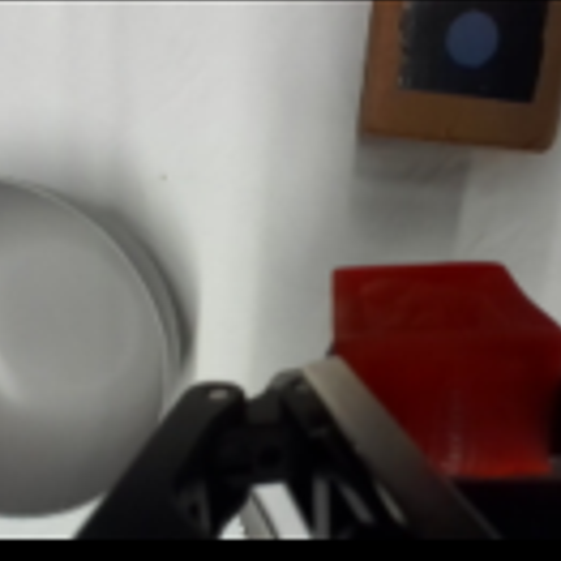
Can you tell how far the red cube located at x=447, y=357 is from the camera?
11.8 cm.
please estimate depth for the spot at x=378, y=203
That's 27.7 cm.
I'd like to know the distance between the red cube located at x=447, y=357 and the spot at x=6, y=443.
Looks like 29.3 cm.
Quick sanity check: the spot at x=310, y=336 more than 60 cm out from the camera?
no
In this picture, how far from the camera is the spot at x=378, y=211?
The spot at x=378, y=211 sits about 27.8 cm away.
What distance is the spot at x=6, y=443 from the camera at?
It's about 31.9 cm away.
